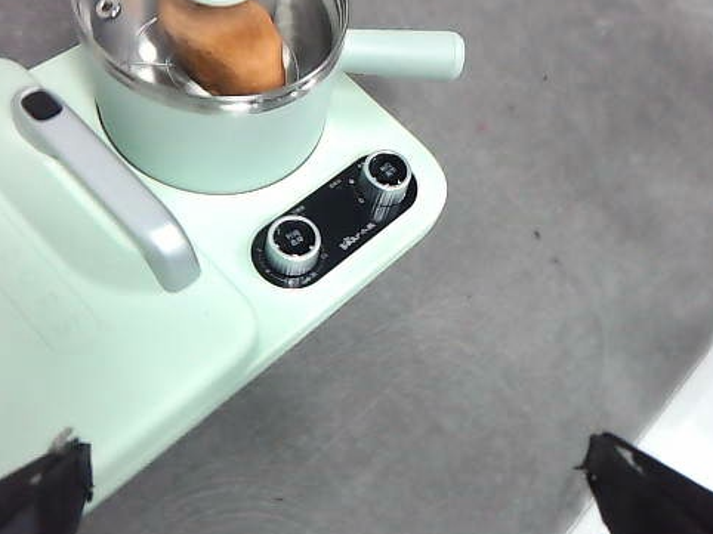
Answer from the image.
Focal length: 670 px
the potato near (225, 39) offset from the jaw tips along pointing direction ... 31 cm
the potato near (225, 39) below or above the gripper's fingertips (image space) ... Above
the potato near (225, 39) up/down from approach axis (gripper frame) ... Up 7 cm
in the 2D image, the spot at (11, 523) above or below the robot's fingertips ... Below
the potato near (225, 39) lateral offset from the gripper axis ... Left 7 cm
